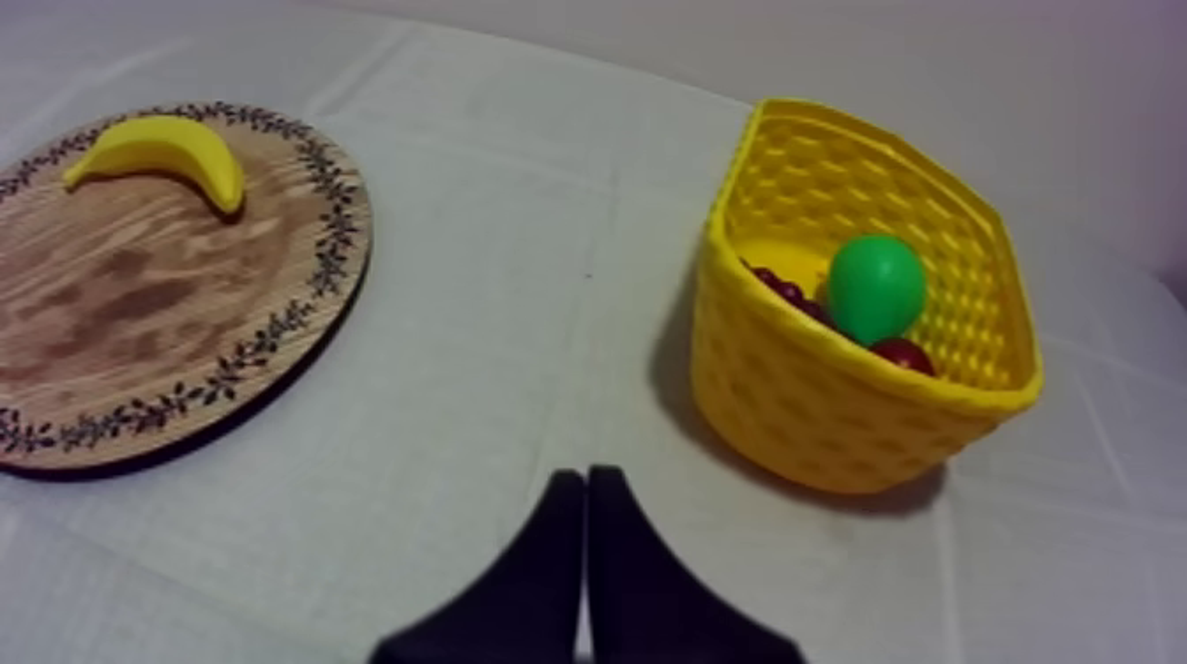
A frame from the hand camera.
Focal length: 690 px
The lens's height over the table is 0.26 m.
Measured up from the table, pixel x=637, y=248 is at 0.00 m.
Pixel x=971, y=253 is 0.07 m above the table.
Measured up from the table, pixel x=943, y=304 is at 0.04 m.
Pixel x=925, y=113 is 0.05 m above the table.
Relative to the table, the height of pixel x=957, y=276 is 0.05 m.
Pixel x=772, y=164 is 0.06 m above the table.
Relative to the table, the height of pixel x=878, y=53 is 0.09 m.
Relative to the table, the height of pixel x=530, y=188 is 0.00 m.
